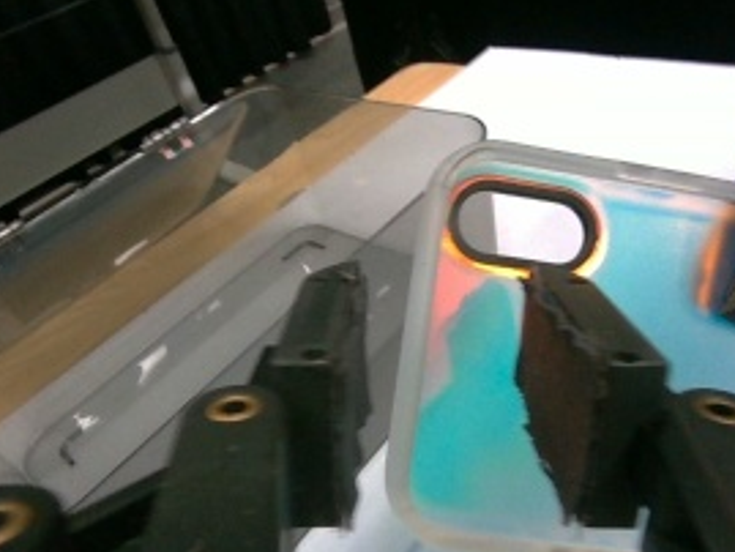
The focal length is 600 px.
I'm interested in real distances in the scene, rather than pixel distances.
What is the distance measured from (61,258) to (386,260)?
0.186 metres

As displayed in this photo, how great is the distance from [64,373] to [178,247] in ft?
0.324

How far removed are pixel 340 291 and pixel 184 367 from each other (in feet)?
0.835

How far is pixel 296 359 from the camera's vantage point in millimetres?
82

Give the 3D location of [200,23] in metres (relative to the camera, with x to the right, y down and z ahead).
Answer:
(-0.577, -0.878, 2.108)

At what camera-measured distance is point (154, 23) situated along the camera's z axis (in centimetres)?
168.0

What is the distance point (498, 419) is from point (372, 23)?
157.1cm

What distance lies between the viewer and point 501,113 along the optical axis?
1.540 feet

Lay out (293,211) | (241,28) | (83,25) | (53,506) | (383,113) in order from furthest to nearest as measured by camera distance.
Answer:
(241,28), (83,25), (293,211), (383,113), (53,506)

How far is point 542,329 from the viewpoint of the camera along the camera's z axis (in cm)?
9.0

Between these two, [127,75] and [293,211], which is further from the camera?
[127,75]

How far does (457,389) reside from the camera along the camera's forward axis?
0.142 m

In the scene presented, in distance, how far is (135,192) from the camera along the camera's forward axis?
330mm

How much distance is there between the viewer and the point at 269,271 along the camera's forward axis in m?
0.383

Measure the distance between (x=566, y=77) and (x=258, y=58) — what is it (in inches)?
80.36

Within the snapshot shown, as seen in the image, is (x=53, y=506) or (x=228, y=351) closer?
(x=53, y=506)

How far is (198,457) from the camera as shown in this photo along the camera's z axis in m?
0.069

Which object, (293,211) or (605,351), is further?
(293,211)

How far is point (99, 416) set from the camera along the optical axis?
319mm

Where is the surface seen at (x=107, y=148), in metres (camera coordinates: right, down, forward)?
(-0.767, -0.375, 1.792)

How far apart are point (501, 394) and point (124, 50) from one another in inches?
79.01

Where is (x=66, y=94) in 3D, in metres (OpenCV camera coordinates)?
(-0.873, -0.528, 1.767)

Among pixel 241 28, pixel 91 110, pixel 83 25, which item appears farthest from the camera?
pixel 241 28
